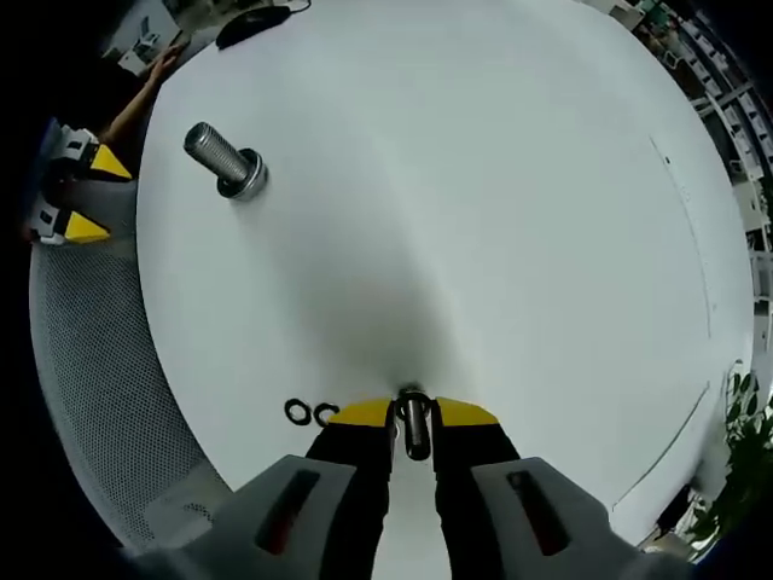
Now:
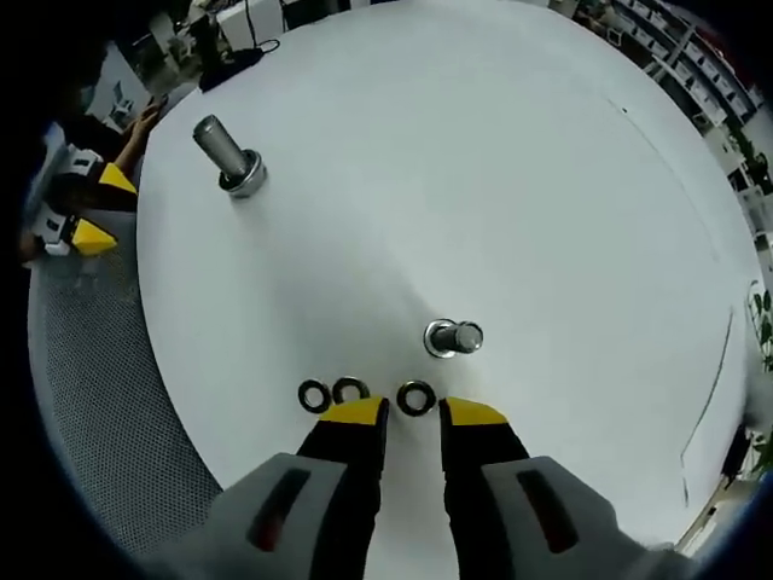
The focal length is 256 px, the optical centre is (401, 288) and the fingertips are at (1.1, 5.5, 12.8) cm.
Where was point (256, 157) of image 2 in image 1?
[257, 159]
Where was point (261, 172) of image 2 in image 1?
[262, 176]
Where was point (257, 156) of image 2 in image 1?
[258, 158]
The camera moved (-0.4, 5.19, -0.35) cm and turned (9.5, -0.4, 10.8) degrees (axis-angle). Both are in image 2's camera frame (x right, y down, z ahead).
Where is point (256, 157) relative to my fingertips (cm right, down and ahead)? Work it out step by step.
Same point in image 1: (257, 159)
Lens distortion: too large to triangulate
Depth by eye ~ 14.1 cm
Right of the camera ~ -10.2 cm
Down from the camera ~ -9.2 cm
From the fingertips = (right, down, depth) - fingertips = (-10.2, -9.2, 14.1) - (1.1, 5.5, 12.8) = (-11.3, -14.7, 1.3) cm
Between the fingers? no
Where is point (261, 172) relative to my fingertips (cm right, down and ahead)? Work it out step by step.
Same point in image 1: (262, 176)
Lens distortion: too large to triangulate
Depth by eye ~ 14.8 cm
Right of the camera ~ -9.9 cm
Down from the camera ~ -8.3 cm
From the fingertips = (right, down, depth) - fingertips = (-9.9, -8.3, 14.8) - (1.1, 5.5, 12.8) = (-11.0, -13.8, 2.0) cm
Between the fingers? no
